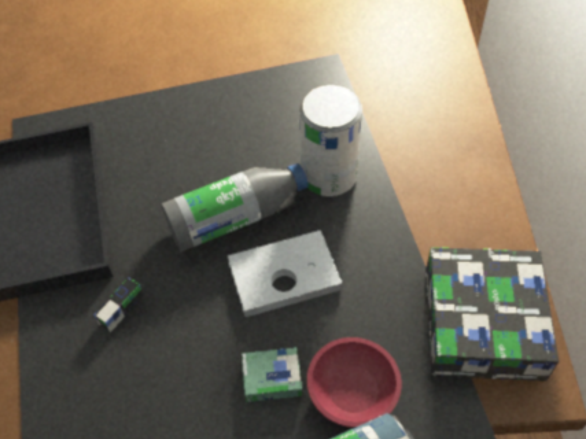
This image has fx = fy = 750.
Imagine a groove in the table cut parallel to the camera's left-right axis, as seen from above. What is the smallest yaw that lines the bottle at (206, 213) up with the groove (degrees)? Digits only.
26
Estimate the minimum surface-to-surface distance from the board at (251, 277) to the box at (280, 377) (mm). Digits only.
48
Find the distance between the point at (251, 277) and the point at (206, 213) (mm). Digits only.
84
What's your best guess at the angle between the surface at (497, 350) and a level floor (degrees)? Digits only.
1
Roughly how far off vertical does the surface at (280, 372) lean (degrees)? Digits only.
90
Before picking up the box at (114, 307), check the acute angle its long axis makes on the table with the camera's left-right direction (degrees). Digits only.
56
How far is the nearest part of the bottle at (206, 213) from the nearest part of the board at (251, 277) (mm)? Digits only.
26
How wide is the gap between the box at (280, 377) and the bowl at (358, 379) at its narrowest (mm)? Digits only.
8
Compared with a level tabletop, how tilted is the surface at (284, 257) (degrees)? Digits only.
0
